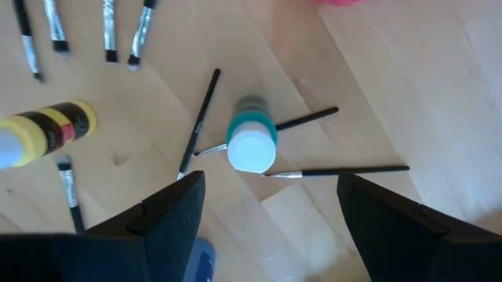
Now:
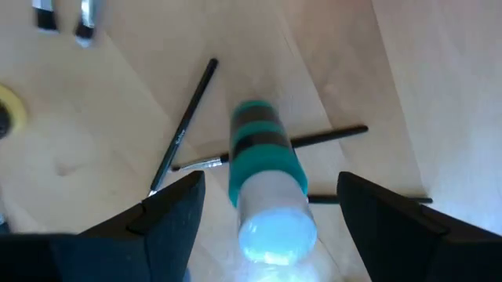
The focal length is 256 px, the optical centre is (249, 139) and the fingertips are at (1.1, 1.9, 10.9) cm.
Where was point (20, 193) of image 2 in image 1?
[87, 180]
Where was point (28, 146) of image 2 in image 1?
[95, 145]
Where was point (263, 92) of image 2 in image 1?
[255, 88]
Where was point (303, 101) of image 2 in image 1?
[284, 92]
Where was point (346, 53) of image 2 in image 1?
[310, 55]
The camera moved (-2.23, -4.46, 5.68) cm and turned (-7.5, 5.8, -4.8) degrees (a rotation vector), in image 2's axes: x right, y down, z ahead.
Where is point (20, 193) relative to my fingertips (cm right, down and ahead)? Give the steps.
Match in image 1: (87, 180)
Lens distortion: small
Corrected for the turn = (87, 180) rotated by (7.5, -5.8, 4.8) degrees = (48, 132)
Disparity in y = 132 - 193 = -61 px
Pixels from centre = 132 - 139 = -7 px
Depth = (focal length · move down - pixels from centre · move ahead) / disparity = (256 · (-4.46) - (-7) · 5.68) / (-61) = (-1141.76 - (-39.76)) / (-61) = -1102 / (-61) = 18.1 cm
Right of the camera ≈ -16.5 cm
Down from the camera ≈ 3.9 cm
Offset = (right, down, depth) - fingertips = (-16.5, 3.9, 18.1) - (1.1, 1.9, 10.9) = (-17.6, 2.0, 7.2) cm
Between the fingers? no
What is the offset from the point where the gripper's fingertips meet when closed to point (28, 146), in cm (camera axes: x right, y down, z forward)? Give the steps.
Match in image 1: (95, 145)
Lens distortion: small
Corrected for the turn = (95, 145) rotated by (7.5, -5.8, 4.8) degrees = (57, 95)
Disparity in y = 95 - 146 = -51 px
Pixels from centre = 95 - 139 = -44 px
Depth = (focal length · move down - pixels from centre · move ahead) / disparity = (256 · (-4.46) - (-44) · 5.68) / (-51) = (-1141.76 - (-249.92)) / (-51) = -891.84 / (-51) = 17.5 cm
Right of the camera ≈ -15.3 cm
Down from the camera ≈ 0.6 cm
Offset = (right, down, depth) - fingertips = (-15.3, 0.6, 17.5) - (1.1, 1.9, 10.9) = (-16.4, -1.3, 6.6) cm
Between the fingers? no
